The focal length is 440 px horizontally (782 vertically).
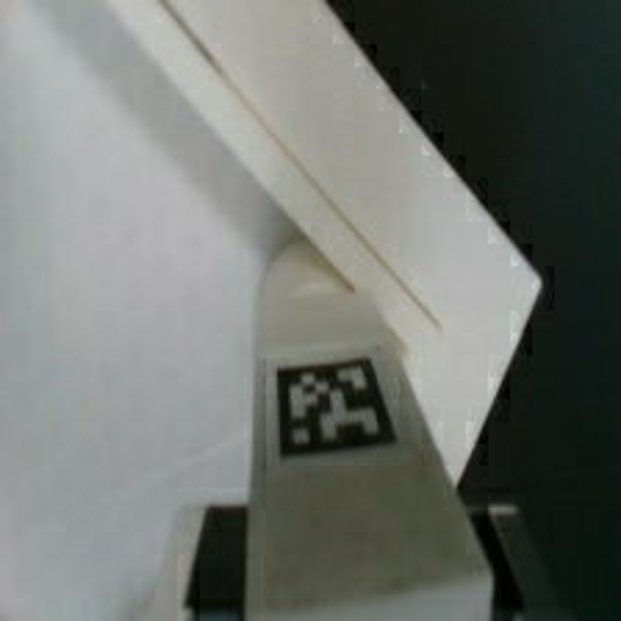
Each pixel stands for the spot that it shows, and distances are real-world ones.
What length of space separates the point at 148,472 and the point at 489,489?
12.1cm

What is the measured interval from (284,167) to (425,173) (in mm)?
35

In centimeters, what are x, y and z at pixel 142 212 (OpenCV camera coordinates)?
(-5.1, -1.6, 13.0)

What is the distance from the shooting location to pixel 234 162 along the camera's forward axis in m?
0.129

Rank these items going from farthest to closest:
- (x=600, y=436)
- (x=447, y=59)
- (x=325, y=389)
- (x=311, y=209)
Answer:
1. (x=600, y=436)
2. (x=447, y=59)
3. (x=311, y=209)
4. (x=325, y=389)

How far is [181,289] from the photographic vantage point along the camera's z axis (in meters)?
0.135

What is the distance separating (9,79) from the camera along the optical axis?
0.393 feet

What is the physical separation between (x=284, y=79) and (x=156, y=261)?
56mm

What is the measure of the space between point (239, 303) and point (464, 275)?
0.219 feet

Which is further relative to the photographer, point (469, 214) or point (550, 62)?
point (550, 62)

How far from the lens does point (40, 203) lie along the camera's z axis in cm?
12.7

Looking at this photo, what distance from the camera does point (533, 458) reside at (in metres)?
0.161

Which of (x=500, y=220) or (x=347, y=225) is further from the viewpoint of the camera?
(x=500, y=220)

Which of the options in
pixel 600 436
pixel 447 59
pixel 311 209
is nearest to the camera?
pixel 311 209

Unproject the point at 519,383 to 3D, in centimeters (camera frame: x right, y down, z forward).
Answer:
(7.2, 1.6, 15.5)

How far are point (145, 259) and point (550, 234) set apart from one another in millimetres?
130

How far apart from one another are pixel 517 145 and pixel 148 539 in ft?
0.464

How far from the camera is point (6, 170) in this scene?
12.4 cm

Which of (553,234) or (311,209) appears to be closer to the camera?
(311,209)

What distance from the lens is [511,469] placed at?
0.161m

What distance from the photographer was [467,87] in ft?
0.444

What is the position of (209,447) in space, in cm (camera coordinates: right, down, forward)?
(-3.5, 2.7, 14.5)

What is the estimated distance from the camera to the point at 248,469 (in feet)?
0.484
